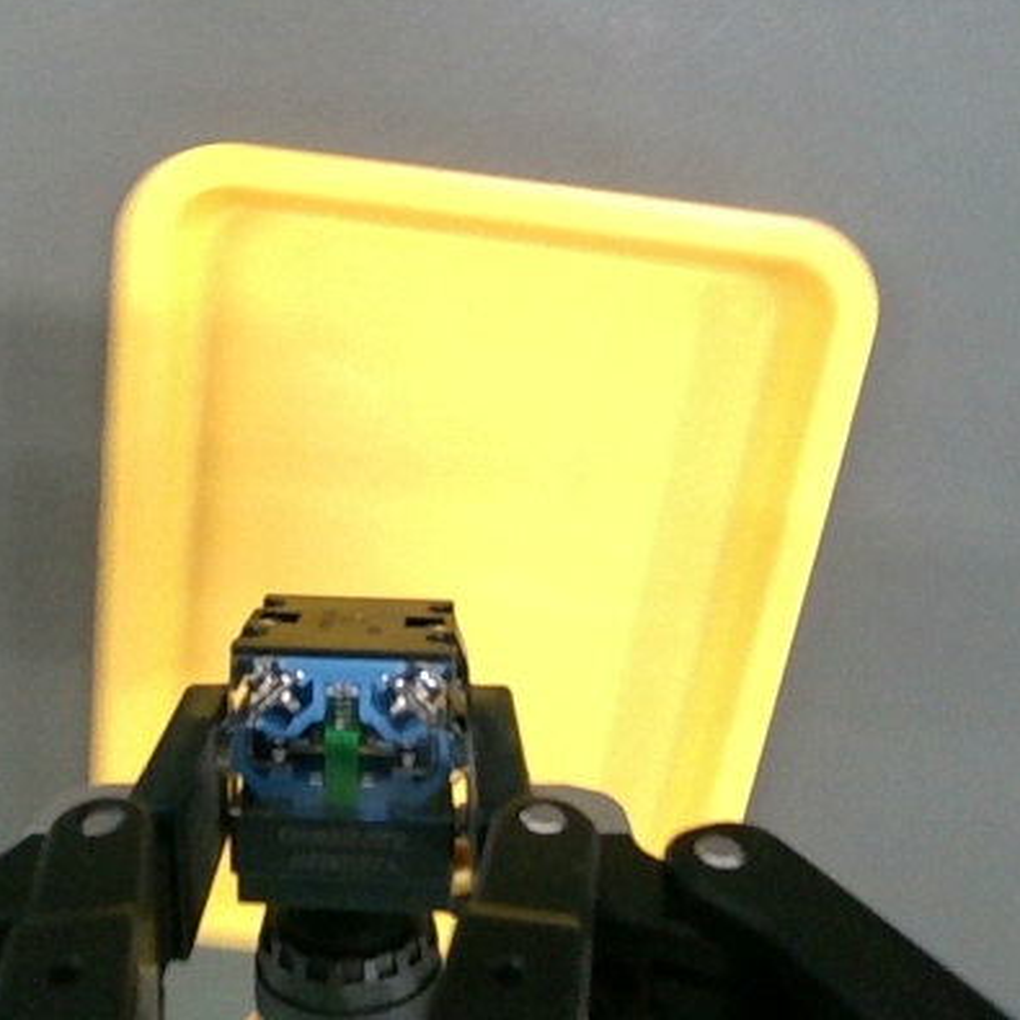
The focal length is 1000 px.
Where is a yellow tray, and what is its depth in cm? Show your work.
Location: (543, 406)
Opposite edges: (108, 454), (818, 543)
Apparent span = √((818 - 108)² + (543 - 454)²) = 716 px
Physical span ≈ 26.3 cm
Depth = focal length × physical span / apparent span = 1000 × 26.3 / 716 = 36.7 cm
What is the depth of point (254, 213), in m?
0.363
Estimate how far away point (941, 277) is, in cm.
37.0
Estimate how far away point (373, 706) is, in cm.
14.0
